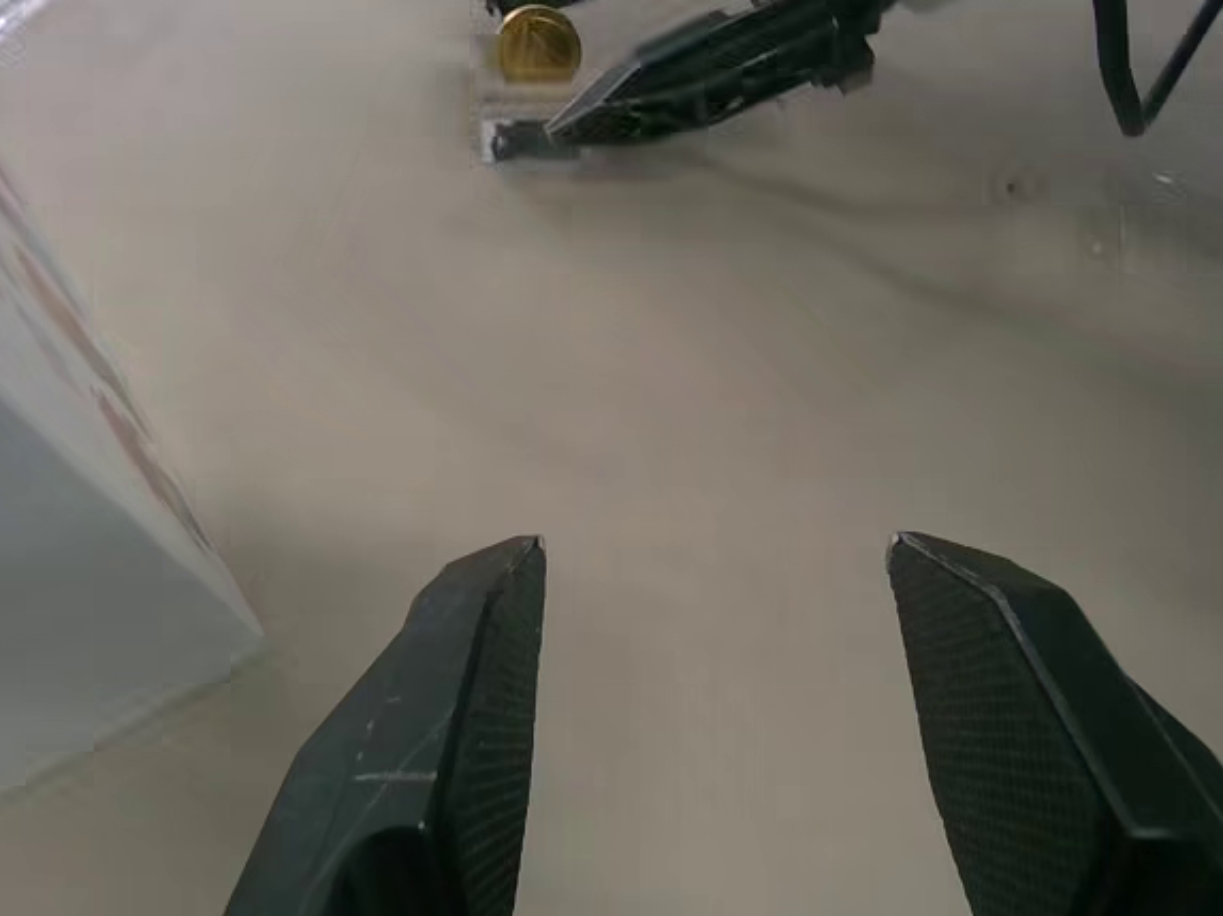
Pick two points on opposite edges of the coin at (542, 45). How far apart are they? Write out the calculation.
Actual size ≈ 2.2 cm
Endpoints: (496, 45), (581, 45)
Apparent size = 581 - 496 = 85 px
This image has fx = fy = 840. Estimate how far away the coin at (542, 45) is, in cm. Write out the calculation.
Distance = focal length × actual size / apparent size = 840 × 2.2 / 85 = 21.7 cm
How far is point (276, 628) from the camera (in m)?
0.17
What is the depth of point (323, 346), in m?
0.20
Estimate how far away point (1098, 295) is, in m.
0.24
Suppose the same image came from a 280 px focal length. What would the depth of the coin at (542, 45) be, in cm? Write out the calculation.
Distance = focal length × actual size / apparent size = 280 × 2.2 / 85 = 7.2 cm
